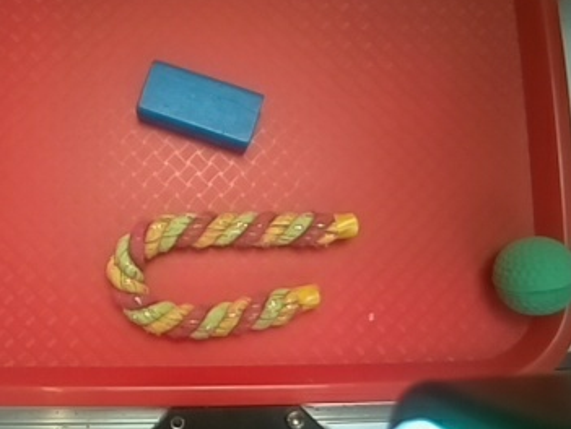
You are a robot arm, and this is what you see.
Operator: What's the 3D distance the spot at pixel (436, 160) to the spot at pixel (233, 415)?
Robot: 18.0 centimetres
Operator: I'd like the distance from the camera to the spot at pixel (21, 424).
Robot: 25.3 centimetres
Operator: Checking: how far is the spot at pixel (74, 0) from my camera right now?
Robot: 29.4 centimetres
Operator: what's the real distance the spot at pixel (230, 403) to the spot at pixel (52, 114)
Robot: 18.1 centimetres
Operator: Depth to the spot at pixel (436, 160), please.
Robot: 32.0 centimetres
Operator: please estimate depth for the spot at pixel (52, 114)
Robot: 28.2 centimetres
